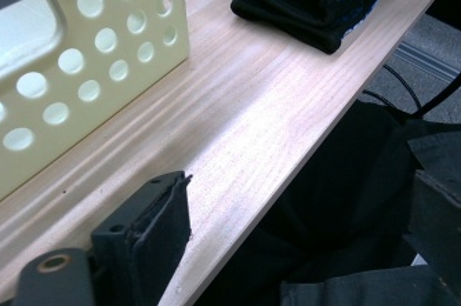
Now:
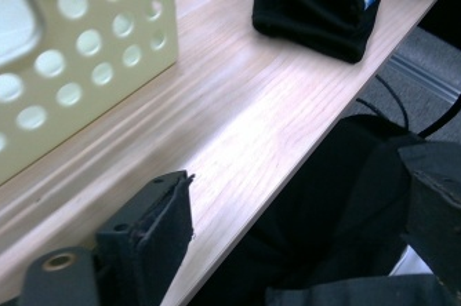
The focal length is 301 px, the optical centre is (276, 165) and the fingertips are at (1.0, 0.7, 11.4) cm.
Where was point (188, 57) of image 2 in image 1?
[199, 52]
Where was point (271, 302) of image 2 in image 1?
[286, 296]
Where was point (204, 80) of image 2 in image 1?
[216, 74]
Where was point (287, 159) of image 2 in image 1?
[298, 146]
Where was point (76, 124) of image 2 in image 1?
[97, 119]
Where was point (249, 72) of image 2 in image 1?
[257, 65]
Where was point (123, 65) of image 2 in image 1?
[138, 61]
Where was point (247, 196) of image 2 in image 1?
[260, 183]
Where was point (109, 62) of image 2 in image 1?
[125, 59]
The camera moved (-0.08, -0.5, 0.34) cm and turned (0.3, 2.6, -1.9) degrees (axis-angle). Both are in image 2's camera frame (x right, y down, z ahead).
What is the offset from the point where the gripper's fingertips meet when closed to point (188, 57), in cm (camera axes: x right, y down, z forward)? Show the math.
Same point in image 1: (199, 52)
Lens distortion: small
Without the rotation = (199, 52) rotated by (-0.3, -2.6, 1.9) degrees = (188, 50)
Shift in y = 50 - 57 = -7 px, too small to triangulate
Estimated depth ≈ 16.3 cm
Right of the camera = (x - centre x) * depth / focal length = (188 - 276) * 16.3 / 301 = -4.8 cm
Down from the camera = (y - centre y) * depth / focal length = (57 - 165) * 16.3 / 301 = -5.8 cm
Offset = (right, down, depth) - fingertips = (-4.8, -5.8, 16.3) - (1.0, 0.7, 11.4) = (-5.8, -6.5, 4.9) cm
Between the fingers? no
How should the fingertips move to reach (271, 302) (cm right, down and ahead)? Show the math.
Same point in image 1: (286, 296)
Lens distortion: small
Without the rotation = (286, 296) rotated by (-0.3, -2.6, 1.9) degrees = (268, 298)
Shift in y = 298 - 302 = -4 px, too small to triangulate
Estimated depth ≈ 20.5 cm
Right of the camera = (x - centre x) * depth / focal length = (271 - 276) * 20.5 / 301 = -0.3 cm
Down from the camera = (y - centre y) * depth / focal length = (302 - 165) * 20.5 / 301 = 9.3 cm
Offset = (right, down, depth) - fingertips = (-0.3, 9.3, 20.5) - (1.0, 0.7, 11.4) = (-1.3, 8.6, 9.1) cm
Between the fingers? no
